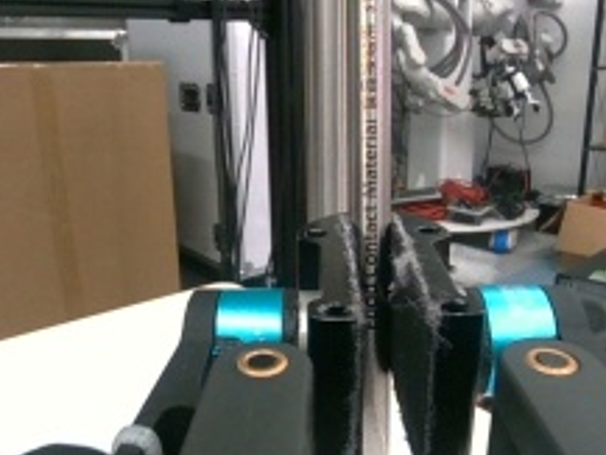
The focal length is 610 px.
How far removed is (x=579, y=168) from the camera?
10.098ft

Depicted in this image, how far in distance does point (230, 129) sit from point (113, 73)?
552mm

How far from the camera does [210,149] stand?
2.22 metres

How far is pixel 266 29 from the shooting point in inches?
51.87

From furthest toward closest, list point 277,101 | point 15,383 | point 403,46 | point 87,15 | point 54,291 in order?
point 403,46
point 54,291
point 277,101
point 87,15
point 15,383

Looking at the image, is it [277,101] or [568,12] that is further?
[568,12]

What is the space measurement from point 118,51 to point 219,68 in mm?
863

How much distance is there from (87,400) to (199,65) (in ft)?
6.13

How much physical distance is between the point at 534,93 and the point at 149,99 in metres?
2.12

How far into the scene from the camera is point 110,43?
6.540ft

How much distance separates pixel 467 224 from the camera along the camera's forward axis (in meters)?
2.79

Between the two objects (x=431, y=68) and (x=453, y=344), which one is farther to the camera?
(x=431, y=68)

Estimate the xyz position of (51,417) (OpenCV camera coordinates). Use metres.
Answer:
(-0.184, 0.139, 0.438)

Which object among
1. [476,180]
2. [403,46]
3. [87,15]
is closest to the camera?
[87,15]

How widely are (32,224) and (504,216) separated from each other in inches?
82.97

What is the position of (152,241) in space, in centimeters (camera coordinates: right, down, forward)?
(-50.3, 4.7, 203.0)

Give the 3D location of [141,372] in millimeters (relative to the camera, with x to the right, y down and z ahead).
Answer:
(-134, 120, 499)

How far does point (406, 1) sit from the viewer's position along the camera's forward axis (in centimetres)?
285.9

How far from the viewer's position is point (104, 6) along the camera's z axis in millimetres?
1172

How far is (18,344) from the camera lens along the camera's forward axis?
559 mm

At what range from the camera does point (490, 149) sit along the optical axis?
339.3 cm

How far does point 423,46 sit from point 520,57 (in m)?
0.48
